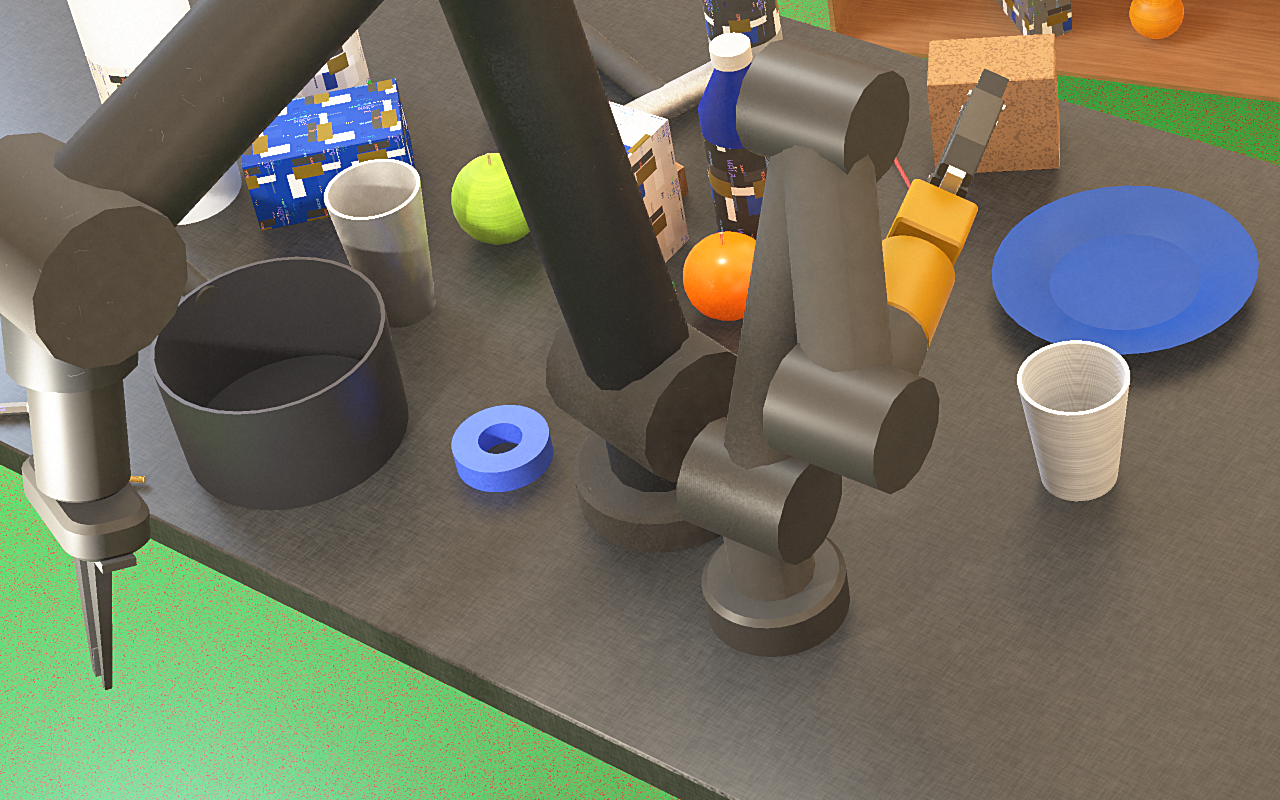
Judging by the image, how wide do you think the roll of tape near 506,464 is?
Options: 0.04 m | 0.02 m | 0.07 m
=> 0.07 m
